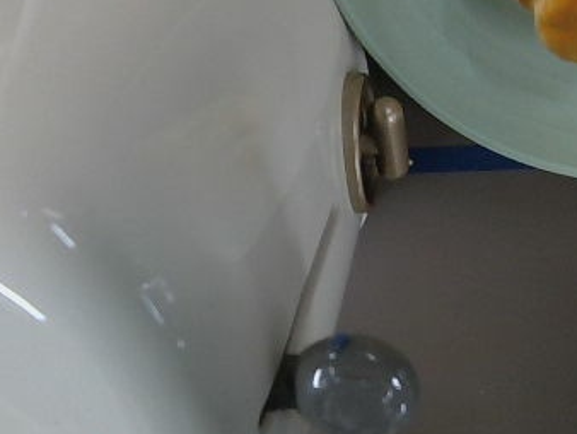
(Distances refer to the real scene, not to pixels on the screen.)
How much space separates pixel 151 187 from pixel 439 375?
0.224 m

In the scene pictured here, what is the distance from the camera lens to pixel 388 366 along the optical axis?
0.140 m

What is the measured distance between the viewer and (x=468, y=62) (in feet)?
0.769

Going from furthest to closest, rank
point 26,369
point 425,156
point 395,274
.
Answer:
point 395,274 > point 425,156 > point 26,369

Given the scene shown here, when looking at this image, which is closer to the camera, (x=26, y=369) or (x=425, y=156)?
(x=26, y=369)

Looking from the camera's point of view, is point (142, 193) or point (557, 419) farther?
point (557, 419)

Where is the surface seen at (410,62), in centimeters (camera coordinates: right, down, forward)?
(3.5, -4.5, 22.8)

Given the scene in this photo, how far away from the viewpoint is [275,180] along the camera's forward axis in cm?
16.0

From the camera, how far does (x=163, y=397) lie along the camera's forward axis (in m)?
0.125

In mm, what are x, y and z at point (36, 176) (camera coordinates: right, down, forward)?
(-37, -6, 120)

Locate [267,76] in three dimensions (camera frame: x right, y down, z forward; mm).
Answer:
(-4, -30, 173)

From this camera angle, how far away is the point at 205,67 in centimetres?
15.8

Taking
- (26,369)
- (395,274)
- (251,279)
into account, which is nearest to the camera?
(26,369)

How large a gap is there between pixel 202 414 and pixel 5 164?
49 millimetres

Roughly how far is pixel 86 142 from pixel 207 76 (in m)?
0.036

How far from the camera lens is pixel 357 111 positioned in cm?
20.8

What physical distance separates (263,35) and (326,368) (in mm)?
79

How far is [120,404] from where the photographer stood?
0.410 feet

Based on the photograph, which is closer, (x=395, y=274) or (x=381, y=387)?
(x=381, y=387)

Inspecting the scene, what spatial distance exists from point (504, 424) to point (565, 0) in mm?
201

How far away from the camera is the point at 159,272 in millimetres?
126

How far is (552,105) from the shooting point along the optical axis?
235mm

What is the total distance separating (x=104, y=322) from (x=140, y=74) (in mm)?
49
